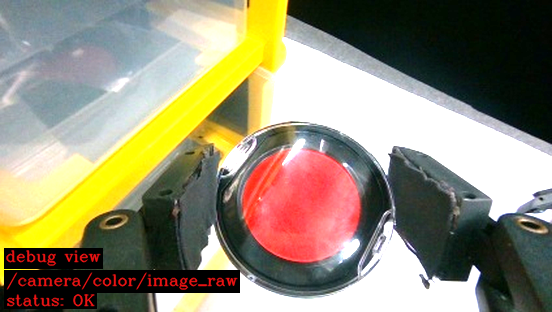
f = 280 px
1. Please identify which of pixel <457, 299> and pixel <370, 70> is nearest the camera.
pixel <457, 299>
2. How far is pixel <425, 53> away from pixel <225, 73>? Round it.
148 cm
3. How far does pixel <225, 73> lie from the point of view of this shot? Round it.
12 cm
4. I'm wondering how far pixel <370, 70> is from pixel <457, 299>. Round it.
133 cm
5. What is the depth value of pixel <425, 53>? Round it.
133 cm
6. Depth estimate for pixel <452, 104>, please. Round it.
138 cm
